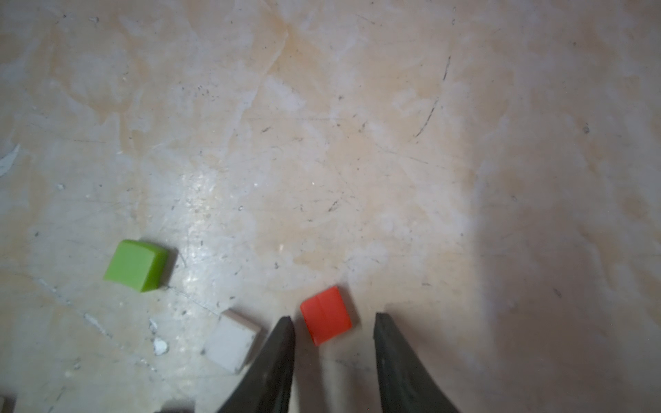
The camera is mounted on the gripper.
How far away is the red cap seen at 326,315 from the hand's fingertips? 0.3 inches.
